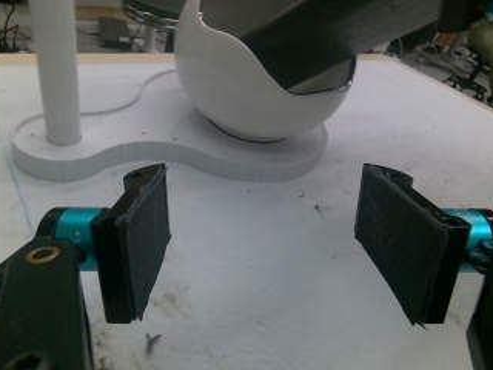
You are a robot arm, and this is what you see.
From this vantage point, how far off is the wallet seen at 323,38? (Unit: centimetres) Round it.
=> 21 cm
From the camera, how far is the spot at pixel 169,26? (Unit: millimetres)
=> 972 mm
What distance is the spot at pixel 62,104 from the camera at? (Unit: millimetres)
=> 188 mm
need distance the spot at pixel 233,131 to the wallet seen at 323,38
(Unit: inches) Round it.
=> 3 in
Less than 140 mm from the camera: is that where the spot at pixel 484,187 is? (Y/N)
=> N
